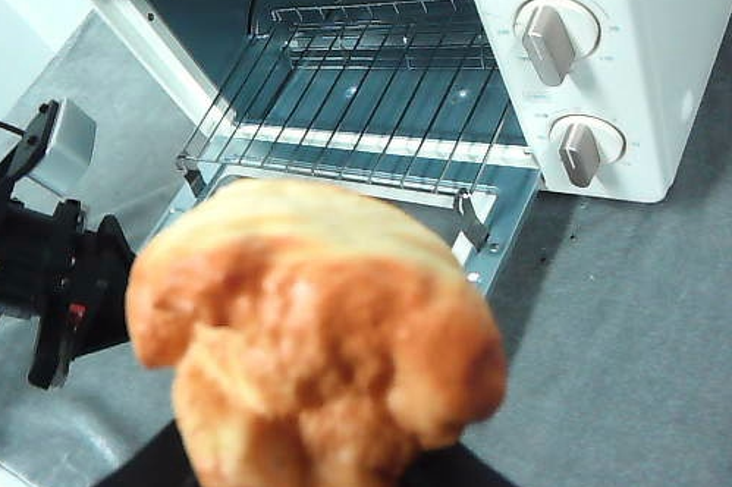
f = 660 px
Any idea how wide the bread at <327, 335> is? It's about 43 mm across.
What is the depth value of the bread at <327, 335>? Its depth is about 74 mm.
